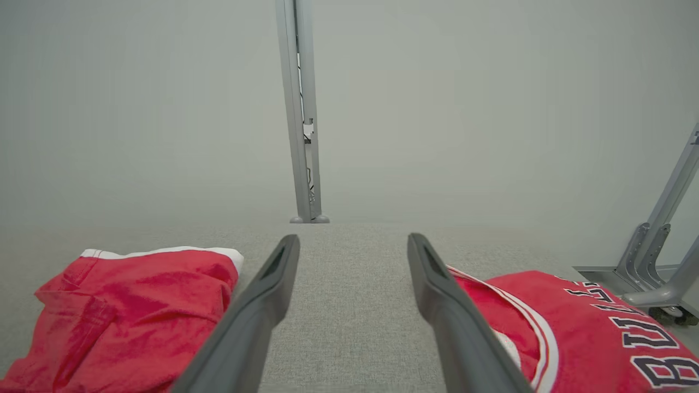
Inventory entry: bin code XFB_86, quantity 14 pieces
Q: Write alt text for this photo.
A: A gripper's two dark fingers point between two red garments lying on a grey surface.
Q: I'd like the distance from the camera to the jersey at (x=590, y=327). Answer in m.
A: 0.219
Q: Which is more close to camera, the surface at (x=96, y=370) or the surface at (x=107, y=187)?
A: surface at (x=96, y=370)
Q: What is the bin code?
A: XFB_86
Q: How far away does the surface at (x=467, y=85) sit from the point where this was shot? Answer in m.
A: 0.646
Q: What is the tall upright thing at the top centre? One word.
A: Post
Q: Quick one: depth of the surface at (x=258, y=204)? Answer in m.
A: 0.760
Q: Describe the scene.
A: Two pieces of red fabric with white trim lie on a plain grey surface, one on the left and one on the right. Two dark gripper fingers reach in from the bottom of the view. Behind them are a pale wall, a metal post and part of a metal frame on the right.
